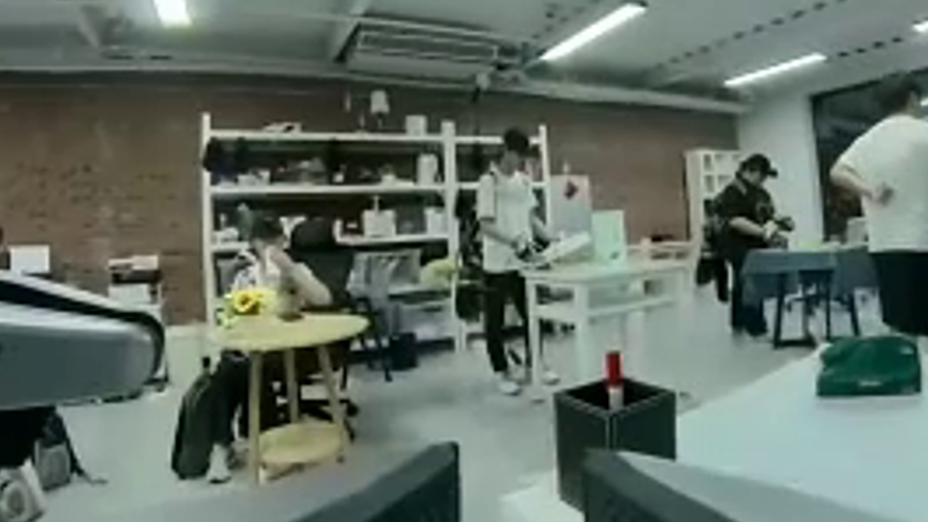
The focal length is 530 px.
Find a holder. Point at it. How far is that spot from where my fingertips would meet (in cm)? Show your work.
Where the fingertips would meet: pixel (487, 447), depth: about 10.7 cm
Holder: pixel (614, 436), depth: about 44.4 cm
Forward = object depth - fingertip depth = 44.4 - 10.7 = 33.7 cm
Right of the fingertips: about 9.1 cm
Down from the fingertips: about 15.9 cm
Total distance = sqrt(forward^2 + right^2 + down^2) = sqrt(33.7^2 + 9.1^2 + 15.9^2) = 38.4 cm
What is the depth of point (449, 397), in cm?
309.4
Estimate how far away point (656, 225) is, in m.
5.692
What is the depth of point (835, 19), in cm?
418.5
